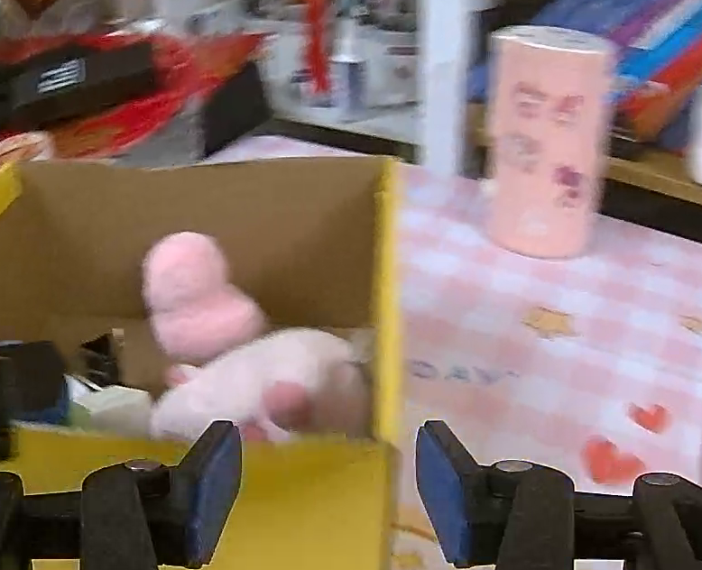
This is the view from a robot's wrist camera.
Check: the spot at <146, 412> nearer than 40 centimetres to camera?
yes
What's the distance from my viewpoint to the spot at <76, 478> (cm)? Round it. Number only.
20
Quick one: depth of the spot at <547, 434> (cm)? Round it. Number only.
35
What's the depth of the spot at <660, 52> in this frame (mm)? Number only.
548
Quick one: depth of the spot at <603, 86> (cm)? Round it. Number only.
44
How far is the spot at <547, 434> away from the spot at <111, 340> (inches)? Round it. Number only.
10
